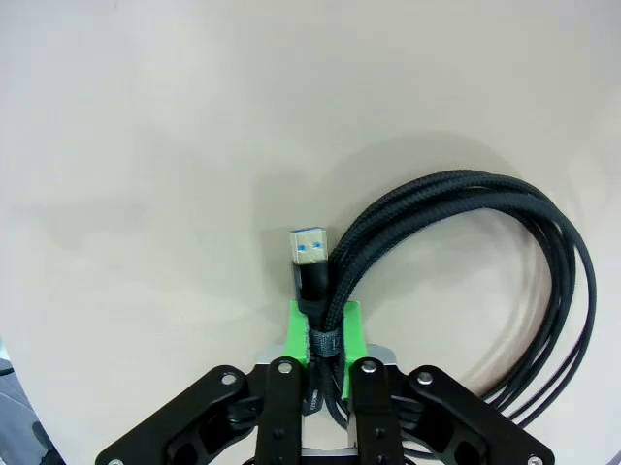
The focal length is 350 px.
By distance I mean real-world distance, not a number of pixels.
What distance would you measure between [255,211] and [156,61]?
79 mm

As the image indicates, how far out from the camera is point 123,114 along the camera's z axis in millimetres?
131

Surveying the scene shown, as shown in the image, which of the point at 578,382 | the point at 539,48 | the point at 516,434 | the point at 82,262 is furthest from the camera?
the point at 578,382

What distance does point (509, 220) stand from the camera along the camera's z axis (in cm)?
15.0

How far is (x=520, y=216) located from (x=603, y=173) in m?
0.067

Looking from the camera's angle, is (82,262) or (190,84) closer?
(190,84)

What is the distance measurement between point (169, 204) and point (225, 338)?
0.070 m

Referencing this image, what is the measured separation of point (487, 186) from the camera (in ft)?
0.423

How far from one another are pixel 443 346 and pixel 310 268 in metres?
0.092

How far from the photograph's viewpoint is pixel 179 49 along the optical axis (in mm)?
124

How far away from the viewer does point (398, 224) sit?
133 mm

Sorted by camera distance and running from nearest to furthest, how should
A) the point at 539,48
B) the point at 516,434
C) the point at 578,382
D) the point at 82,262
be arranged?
1. the point at 516,434
2. the point at 539,48
3. the point at 82,262
4. the point at 578,382

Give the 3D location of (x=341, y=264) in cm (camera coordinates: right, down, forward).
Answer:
(1.1, 0.9, 13.5)

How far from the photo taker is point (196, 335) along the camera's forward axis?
0.165 meters

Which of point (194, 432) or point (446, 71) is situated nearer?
point (194, 432)

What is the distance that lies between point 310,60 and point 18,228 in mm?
175

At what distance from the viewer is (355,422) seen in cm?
8.2

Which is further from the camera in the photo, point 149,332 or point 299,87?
point 149,332

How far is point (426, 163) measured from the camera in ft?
0.463

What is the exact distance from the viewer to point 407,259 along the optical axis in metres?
0.154

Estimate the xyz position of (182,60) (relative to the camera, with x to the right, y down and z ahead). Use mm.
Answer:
(-54, -76, 126)

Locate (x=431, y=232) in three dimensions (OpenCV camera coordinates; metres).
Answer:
(0.053, -0.004, 0.151)

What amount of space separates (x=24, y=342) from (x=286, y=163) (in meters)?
0.206
